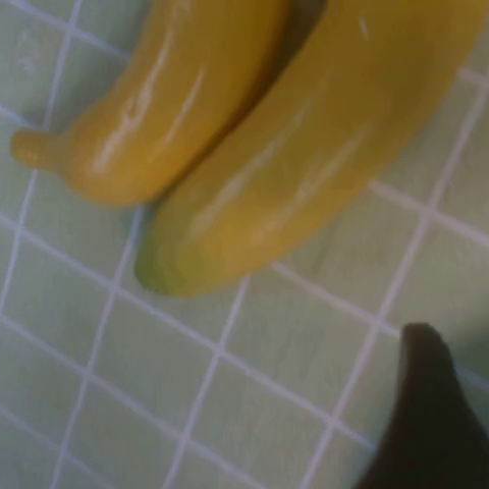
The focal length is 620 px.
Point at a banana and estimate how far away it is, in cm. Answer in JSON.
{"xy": [376, 66], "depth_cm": 17.1}
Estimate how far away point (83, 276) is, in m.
0.272
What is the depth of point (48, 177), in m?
0.270
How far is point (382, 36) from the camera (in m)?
0.169
